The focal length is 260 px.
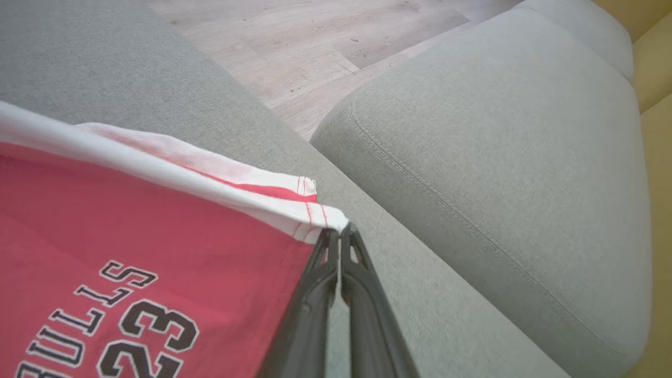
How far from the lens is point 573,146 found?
0.425 meters

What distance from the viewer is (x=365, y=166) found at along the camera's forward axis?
0.355 metres

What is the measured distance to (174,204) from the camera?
0.485 ft

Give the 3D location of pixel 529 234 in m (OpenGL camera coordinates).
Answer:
(0.242, -0.031, -0.319)

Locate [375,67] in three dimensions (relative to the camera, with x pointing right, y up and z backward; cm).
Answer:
(15.9, 57.7, -104.0)

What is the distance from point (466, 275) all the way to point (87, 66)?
0.468 metres

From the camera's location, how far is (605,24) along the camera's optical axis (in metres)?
1.188

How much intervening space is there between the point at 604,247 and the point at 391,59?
1.039 m

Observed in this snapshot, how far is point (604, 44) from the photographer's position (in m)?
0.950

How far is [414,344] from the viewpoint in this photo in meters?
0.187

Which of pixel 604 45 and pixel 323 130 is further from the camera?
pixel 604 45

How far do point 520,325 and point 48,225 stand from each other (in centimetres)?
45.7

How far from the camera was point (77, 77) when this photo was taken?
0.216m

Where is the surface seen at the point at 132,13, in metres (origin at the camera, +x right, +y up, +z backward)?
(-0.247, 0.238, -0.297)

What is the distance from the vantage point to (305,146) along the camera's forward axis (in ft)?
0.903

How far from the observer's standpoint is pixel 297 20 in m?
1.058

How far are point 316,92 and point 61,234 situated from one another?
2.772 ft

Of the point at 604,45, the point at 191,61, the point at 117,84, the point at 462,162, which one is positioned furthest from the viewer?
the point at 604,45

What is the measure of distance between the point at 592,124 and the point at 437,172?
440 millimetres

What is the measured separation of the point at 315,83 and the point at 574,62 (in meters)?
0.749

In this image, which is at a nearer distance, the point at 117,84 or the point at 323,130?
the point at 117,84

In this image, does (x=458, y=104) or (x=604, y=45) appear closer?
(x=458, y=104)

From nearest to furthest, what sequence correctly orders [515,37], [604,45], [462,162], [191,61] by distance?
[191,61] → [462,162] → [515,37] → [604,45]
